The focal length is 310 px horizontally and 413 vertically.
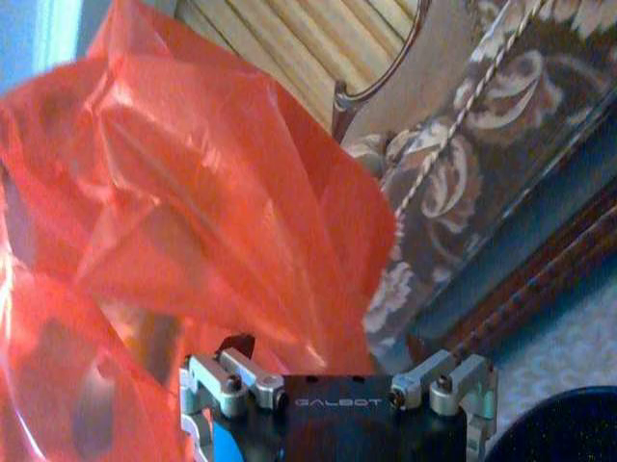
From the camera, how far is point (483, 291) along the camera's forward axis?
73.9 cm

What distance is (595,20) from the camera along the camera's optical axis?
1.604 ft

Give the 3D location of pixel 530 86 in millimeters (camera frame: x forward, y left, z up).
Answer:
(543, -381, 198)

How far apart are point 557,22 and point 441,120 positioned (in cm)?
21.2

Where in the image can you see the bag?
(213, 221)

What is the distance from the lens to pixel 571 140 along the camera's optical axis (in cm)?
52.7

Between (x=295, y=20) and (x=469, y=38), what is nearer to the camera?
(x=469, y=38)

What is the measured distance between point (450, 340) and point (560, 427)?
494 millimetres

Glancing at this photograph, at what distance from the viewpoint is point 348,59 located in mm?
2103

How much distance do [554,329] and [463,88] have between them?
480 mm

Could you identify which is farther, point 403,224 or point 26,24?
point 26,24

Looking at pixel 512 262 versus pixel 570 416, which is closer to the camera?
pixel 570 416

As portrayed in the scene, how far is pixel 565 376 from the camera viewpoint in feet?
2.09

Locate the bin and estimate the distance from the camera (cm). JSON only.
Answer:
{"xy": [565, 427], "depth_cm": 31.3}

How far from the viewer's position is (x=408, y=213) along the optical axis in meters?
0.69

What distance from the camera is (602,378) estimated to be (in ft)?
1.88

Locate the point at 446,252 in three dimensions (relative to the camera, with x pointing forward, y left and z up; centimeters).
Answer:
(66.3, -28.5, -2.4)

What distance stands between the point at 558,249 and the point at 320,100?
1813 millimetres

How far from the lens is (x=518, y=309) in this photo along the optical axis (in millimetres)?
706
